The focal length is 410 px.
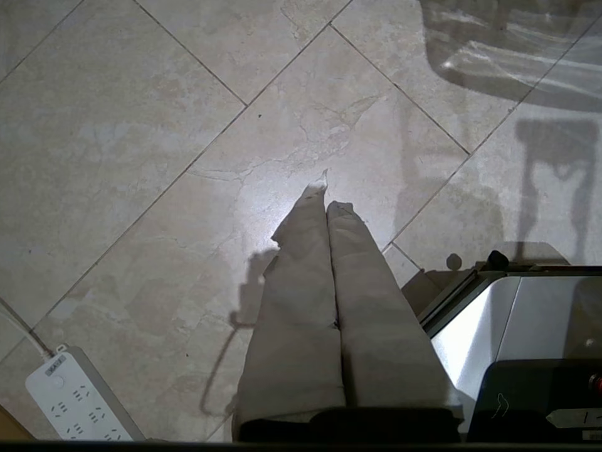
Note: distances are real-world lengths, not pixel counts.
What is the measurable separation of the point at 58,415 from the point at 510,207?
84.2 cm

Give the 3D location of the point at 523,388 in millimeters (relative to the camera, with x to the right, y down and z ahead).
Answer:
(247, 181, 458)

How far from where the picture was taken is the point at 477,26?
738 mm

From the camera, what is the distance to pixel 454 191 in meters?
0.720

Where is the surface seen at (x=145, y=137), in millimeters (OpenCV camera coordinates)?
(-270, -154, 703)

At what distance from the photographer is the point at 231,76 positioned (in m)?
0.713

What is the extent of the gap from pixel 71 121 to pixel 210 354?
47.0 centimetres

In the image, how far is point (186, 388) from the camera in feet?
2.259

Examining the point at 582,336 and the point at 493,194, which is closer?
the point at 582,336

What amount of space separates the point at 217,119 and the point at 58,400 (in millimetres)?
540

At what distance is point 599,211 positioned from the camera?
72.9 cm

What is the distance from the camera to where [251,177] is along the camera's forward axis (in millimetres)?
707

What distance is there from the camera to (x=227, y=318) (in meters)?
0.696

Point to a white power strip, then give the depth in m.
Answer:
[74, 396], 0.659 m

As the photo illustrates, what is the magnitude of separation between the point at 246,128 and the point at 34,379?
0.549 meters

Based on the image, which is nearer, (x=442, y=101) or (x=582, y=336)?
(x=582, y=336)

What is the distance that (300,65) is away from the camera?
28.35 inches
